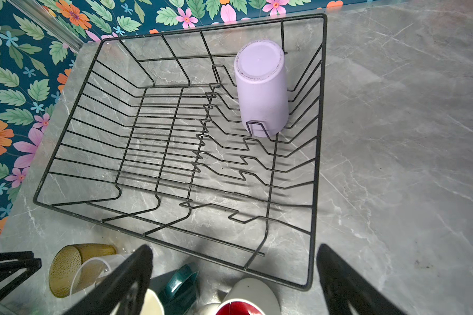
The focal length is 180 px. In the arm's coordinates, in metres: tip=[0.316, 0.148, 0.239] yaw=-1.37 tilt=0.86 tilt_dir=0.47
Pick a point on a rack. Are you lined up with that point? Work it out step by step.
Rack: at (158, 169)
Spot straight below the gripper: (271, 230)
Gap right in the picture ≈ -0.236 m
Gap up in the picture ≈ 0.118 m
Picture right, in the arm's axes = (cos(yaw), sin(yaw)) = (cos(-1.37), sin(-1.37)) = (0.199, -0.980)
Picture up, in the arm's axes = (-sin(yaw), cos(yaw)) = (0.980, 0.199)
Move = gap right · picture right + gap up · picture up = -0.236 · (0.199, -0.980) + 0.118 · (0.980, 0.199) = (0.069, 0.255) m
Target = tip + move = (0.316, 0.148) + (0.069, 0.255) = (0.385, 0.403) m
Length of the move = √(0.069² + 0.255²) = 0.264 m
Lined up (within 0.02 m)? 0.264 ≥ 0.02, so no
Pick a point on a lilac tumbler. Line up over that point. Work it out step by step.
Lilac tumbler: at (260, 68)
Spot straight below the gripper: (271, 230)
Gap right in the picture ≈ 0.017 m (measured in the arm's xy plane; from this camera angle, the point appears left of the landing spot)
Gap up in the picture ≈ 0.172 m
Picture right, in the arm's axes = (cos(yaw), sin(yaw)) = (cos(-1.37), sin(-1.37)) = (0.199, -0.980)
Picture up, in the arm's axes = (-sin(yaw), cos(yaw)) = (0.980, 0.199)
Move = gap right · picture right + gap up · picture up = 0.017 · (0.199, -0.980) + 0.172 · (0.980, 0.199) = (0.172, 0.018) m
Target = tip + move = (0.316, 0.148) + (0.172, 0.018) = (0.488, 0.166) m
Length of the move = √(0.172² + 0.018²) = 0.173 m
Lined up before the move (within 0.02 m)? 0.173 ≥ 0.02, so no
